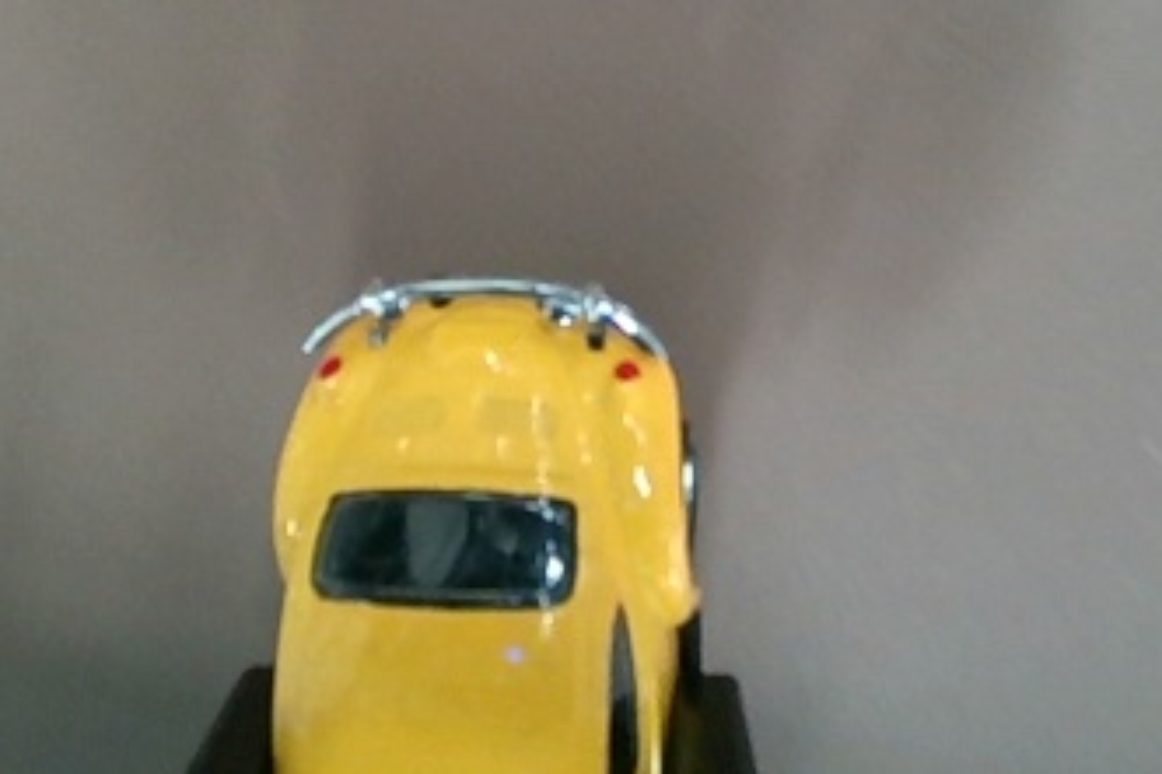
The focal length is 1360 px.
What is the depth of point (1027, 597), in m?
0.197
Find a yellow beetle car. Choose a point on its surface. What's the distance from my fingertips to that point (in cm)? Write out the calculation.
Where the fingertips would meet: at (496, 751), depth ≈ 16.4 cm
Yellow beetle car: at (488, 471), depth ≈ 13.4 cm
Ahead = object depth − fingertip depth = 13.4 − 16.4 = -3.0 cm
Right of the fingertips ≈ 0.1 cm
Down from the fingertips ≈ -3.9 cm
Total distance = √(ahead² + right² + down²) = √((-3.0)² + 0.1² + (-3.9)²) = 4.9 cm
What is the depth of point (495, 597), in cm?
13.1
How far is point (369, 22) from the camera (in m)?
0.193
